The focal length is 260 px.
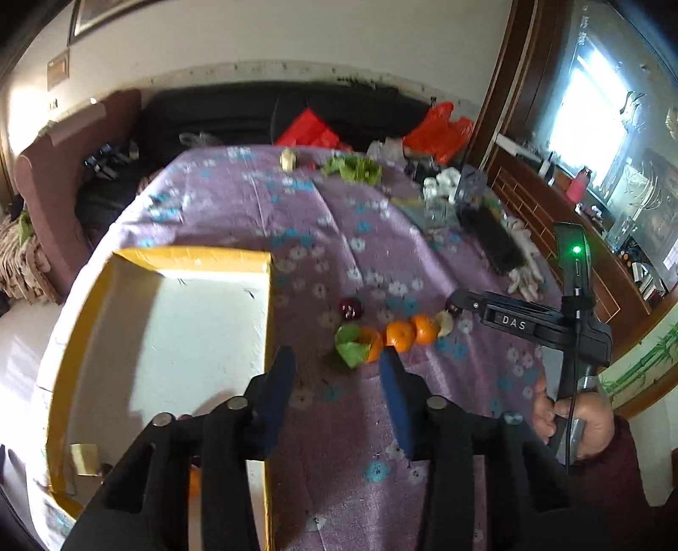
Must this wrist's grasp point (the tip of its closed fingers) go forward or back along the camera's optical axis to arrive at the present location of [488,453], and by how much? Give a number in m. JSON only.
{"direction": "back", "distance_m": 0.069}

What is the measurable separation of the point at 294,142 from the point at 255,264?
34.62 inches

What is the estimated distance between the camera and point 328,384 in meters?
0.238

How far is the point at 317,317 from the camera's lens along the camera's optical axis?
28.7 centimetres

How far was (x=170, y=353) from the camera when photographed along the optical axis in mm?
221

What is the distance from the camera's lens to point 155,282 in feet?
0.885

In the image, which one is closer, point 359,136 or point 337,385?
point 337,385

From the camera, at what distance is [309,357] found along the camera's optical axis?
0.831 feet

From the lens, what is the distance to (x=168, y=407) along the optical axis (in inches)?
7.29

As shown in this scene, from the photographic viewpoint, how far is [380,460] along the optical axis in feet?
0.635

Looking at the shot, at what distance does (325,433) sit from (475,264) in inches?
13.79

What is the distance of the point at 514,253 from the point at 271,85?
138.1 centimetres

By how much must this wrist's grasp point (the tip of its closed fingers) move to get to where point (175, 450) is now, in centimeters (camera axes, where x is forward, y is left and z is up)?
(-7.6, 4.8, -1.5)

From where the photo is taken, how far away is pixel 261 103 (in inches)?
42.79

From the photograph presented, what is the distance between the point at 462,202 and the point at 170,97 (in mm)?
1542

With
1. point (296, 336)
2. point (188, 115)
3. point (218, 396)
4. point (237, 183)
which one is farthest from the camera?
point (188, 115)

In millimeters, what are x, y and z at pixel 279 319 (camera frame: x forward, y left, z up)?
(276, 63, -37)

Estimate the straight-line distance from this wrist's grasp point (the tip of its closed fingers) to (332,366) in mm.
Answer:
130

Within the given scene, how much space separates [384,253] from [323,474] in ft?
0.971

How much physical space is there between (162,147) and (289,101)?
2.467 ft

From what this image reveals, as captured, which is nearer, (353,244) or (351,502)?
(351,502)

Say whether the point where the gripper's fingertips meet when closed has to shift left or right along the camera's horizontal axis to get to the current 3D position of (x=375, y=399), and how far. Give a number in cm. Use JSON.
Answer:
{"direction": "right", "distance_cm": 3.7}

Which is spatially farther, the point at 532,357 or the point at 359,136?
the point at 359,136

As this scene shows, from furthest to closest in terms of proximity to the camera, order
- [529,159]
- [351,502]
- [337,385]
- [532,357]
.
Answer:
[529,159] > [532,357] > [337,385] > [351,502]

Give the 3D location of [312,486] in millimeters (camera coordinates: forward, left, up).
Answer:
(169, 21, -169)

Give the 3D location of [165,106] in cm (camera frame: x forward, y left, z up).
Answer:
(94.9, 95.9, 99.4)

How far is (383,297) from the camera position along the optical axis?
1.055ft
